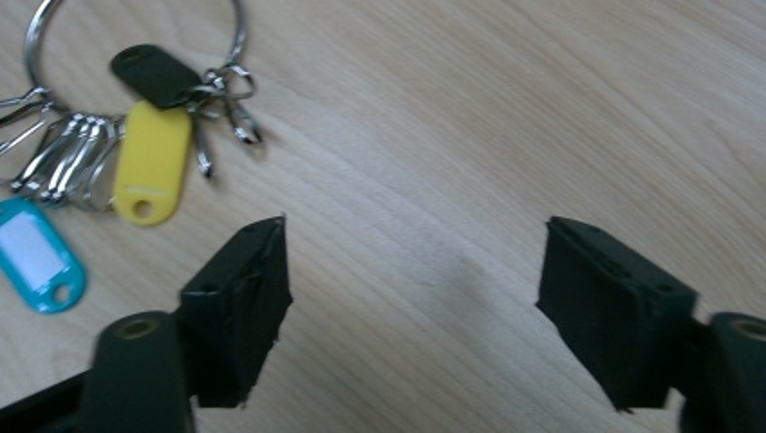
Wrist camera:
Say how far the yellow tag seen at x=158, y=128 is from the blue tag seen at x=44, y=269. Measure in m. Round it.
0.06 metres
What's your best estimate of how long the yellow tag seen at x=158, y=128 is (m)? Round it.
0.04 metres
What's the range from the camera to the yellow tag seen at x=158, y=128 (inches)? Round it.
6 inches
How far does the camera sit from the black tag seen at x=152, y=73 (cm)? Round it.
15 centimetres
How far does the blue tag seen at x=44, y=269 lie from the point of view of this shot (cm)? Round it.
14 centimetres
